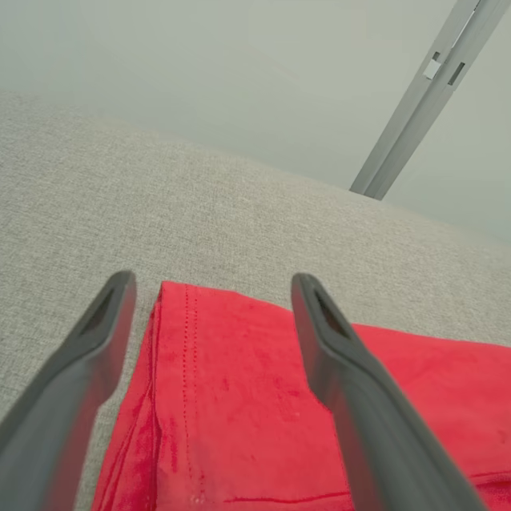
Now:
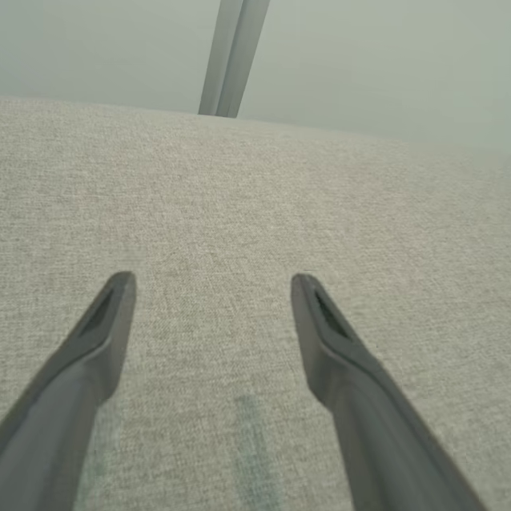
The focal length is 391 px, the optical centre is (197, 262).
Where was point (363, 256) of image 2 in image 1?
[496, 334]
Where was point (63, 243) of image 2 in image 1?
[301, 267]
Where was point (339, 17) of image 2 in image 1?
[501, 137]
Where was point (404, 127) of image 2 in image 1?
out of view
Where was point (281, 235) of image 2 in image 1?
[437, 302]
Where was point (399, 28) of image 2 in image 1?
out of view
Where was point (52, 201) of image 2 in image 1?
[290, 239]
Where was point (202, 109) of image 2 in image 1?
[353, 187]
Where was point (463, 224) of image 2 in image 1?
out of view
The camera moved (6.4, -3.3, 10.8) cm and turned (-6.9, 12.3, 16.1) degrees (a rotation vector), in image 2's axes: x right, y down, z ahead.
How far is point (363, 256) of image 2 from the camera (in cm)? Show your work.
In image 1: (496, 334)
Lens distortion: too large to triangulate
Depth ≈ 20.5 cm
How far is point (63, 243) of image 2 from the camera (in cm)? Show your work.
In image 1: (301, 267)
Lens distortion: small
Without the rotation = (301, 267) rotated by (6.9, -12.3, -16.1) degrees = (207, 204)
Shift in x = 207 - 63 = 144 px
Pixels from centre = 207 - 197 = 10 px
Depth = (focal length * move right - pixels from centre * move ahead) / shift = (391 * 6.4 - 10 * 10.8) / 144 = (2502.4 - 108) / 144 = 2394.4 / 144 = 16.6 cm
